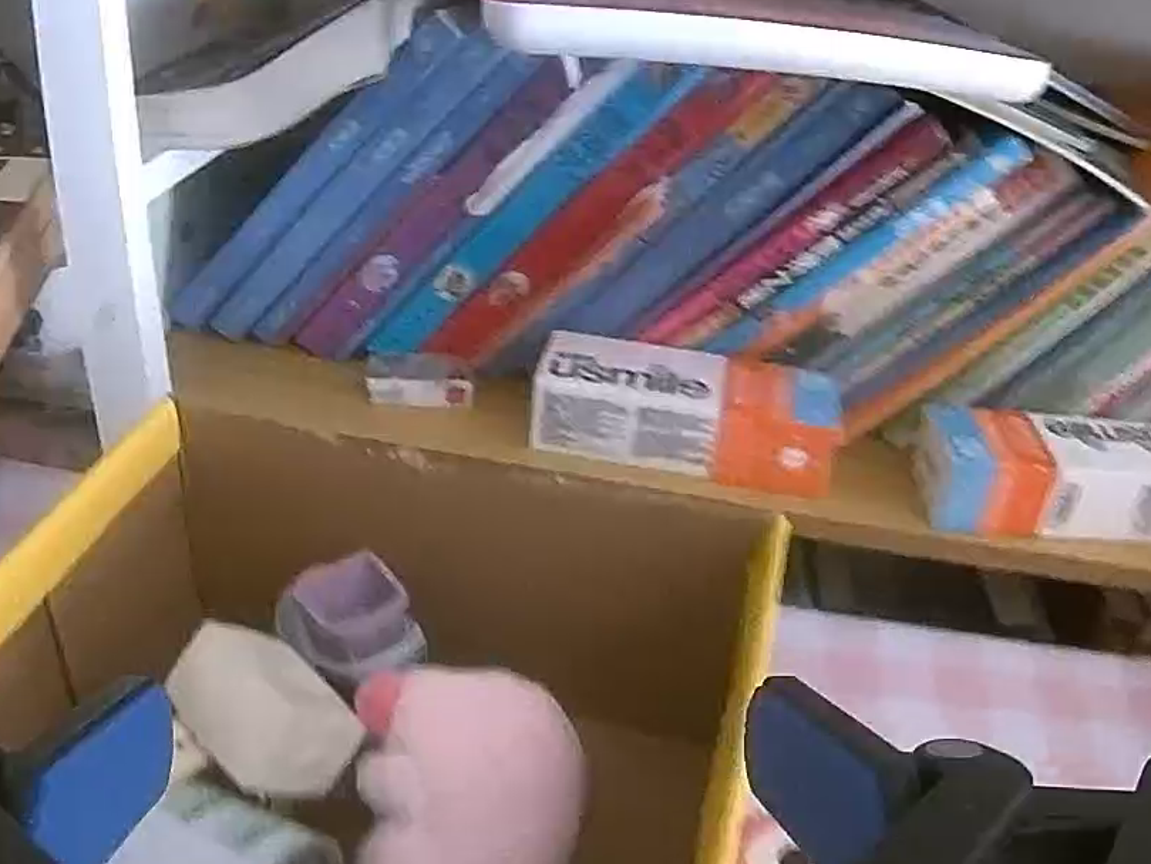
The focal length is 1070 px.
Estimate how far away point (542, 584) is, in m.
0.389
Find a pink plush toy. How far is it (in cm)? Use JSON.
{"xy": [468, 773], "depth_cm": 31.1}
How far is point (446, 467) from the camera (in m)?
0.378
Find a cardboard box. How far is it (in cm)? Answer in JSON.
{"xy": [618, 400], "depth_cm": 49.0}
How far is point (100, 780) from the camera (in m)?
0.108
